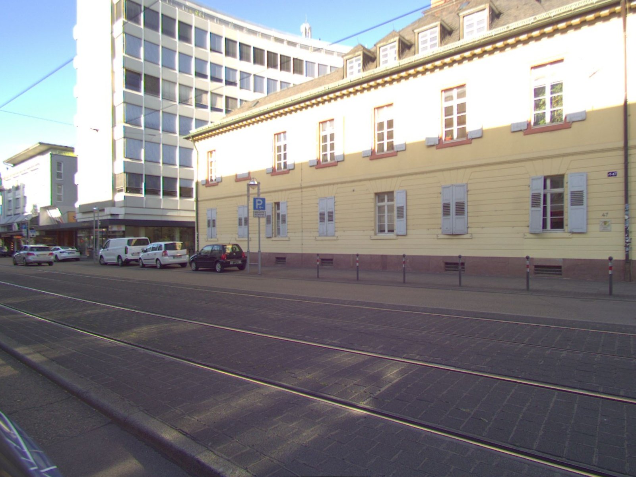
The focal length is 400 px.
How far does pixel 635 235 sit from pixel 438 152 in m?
7.57

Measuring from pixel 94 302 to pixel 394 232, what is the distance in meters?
14.3

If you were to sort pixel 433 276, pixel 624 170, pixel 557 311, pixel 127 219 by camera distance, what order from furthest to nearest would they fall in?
pixel 127 219 → pixel 433 276 → pixel 624 170 → pixel 557 311

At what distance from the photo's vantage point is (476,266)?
15.8 metres

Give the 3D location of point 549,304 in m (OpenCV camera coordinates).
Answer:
(5.36, 1.49, 9.00)

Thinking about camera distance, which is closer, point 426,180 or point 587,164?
point 587,164

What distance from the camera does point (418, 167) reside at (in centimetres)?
1740

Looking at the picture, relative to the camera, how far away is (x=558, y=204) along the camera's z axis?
14021mm

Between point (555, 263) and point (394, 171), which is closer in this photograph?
point (555, 263)

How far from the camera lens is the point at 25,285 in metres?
14.8

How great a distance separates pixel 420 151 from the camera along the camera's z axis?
17370 millimetres

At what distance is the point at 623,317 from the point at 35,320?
36.2ft

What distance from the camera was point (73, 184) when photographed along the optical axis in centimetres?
5295

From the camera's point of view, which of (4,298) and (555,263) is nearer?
(4,298)

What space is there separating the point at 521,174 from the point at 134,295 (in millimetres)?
13754

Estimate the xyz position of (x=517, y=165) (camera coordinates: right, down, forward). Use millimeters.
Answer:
(7566, -2690, 14736)

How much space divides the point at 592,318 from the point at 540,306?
1.54m

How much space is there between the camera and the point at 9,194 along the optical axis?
6554 centimetres

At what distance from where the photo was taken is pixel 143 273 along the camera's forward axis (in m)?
22.5

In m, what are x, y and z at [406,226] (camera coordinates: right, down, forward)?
(4.05, -0.53, 17.80)

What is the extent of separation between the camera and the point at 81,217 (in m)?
44.7

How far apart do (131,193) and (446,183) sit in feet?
122

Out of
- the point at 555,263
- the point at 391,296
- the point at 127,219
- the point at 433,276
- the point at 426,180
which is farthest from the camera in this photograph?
the point at 127,219
